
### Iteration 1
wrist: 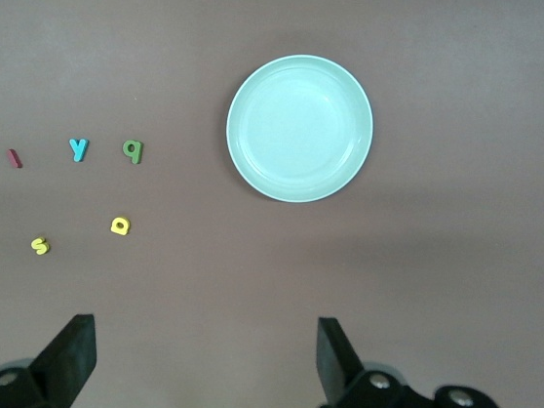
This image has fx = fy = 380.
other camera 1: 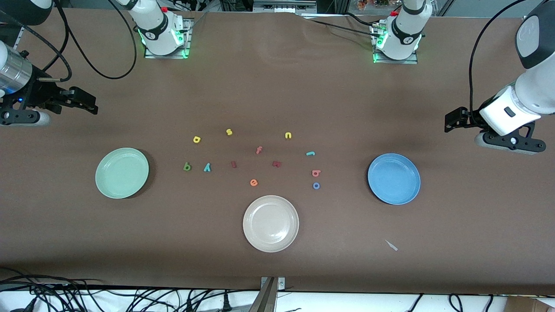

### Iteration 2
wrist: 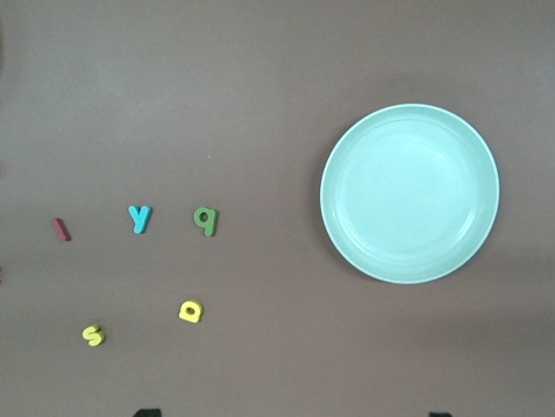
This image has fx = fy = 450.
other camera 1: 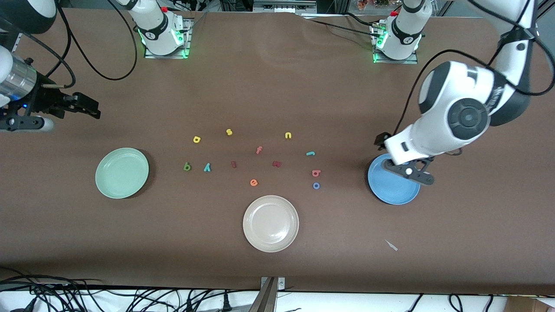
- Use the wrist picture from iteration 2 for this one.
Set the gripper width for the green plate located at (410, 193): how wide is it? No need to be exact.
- Approx. 8 inches.
